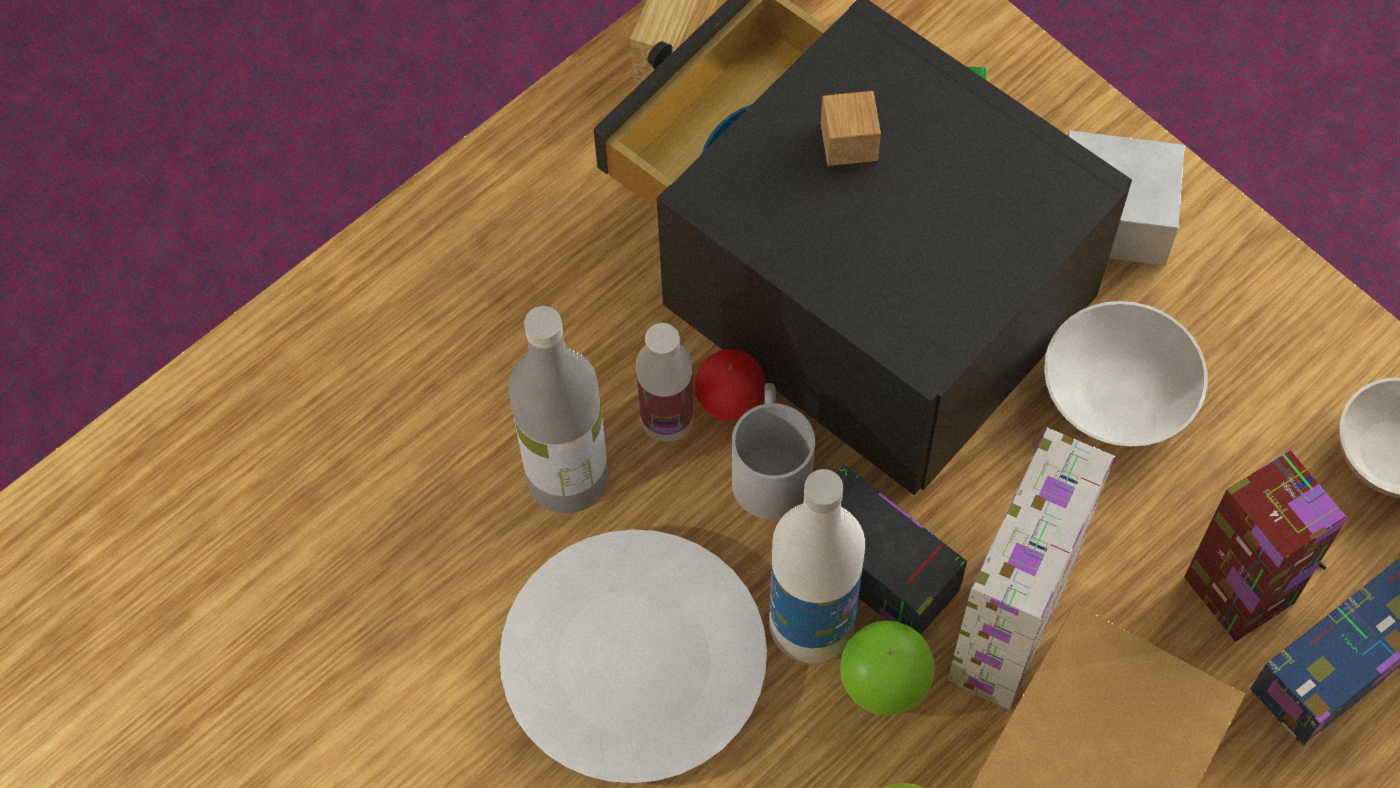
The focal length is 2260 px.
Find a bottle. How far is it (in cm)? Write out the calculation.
Position in the image: (558, 418)
Opposite edges: (514, 418), (599, 401)
Size in pixels = √((599 - 514)² + (418 - 401)²) = 87 px
Real size ≈ 7.4 cm
Distance from the camera = focal length × real size / size in pixels = 2260 × 7.4 / 87 = 192.2 cm
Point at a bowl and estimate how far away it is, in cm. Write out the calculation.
Position in the image: (1126, 373)
Opposite edges: (1045, 373), (1206, 373)
Size in pixels = 1206 - 1045 = 161 px
Real size ≈ 14.8 cm
Distance from the camera = focal length × real size / size in pixels = 2260 × 14.8 / 161 = 207.8 cm
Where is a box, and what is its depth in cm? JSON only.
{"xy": [900, 558], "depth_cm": 196.6}
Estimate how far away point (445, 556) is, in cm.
205.0
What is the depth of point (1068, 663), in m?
1.897
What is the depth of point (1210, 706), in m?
1.879
